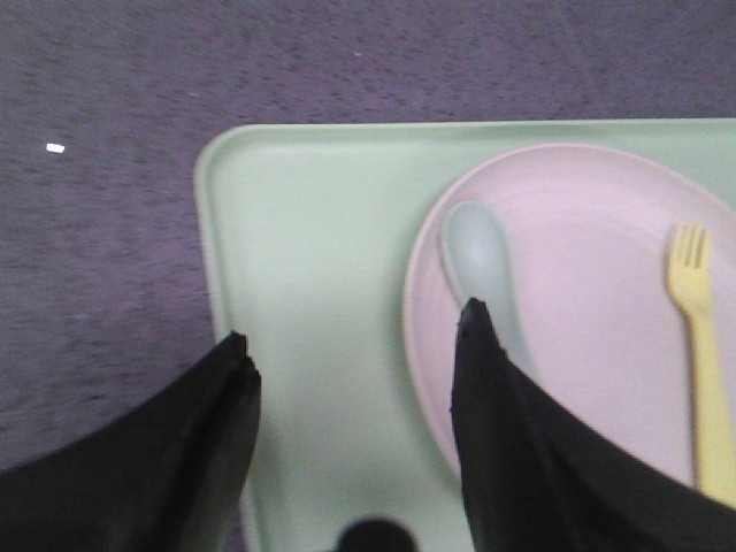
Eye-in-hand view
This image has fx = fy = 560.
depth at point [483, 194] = 29.3 centimeters.
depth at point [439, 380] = 25.8 centimeters.
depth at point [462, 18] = 37.2 centimeters.
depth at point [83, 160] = 27.3 centimeters.
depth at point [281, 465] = 23.4 centimeters.
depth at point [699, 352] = 29.2 centimeters.
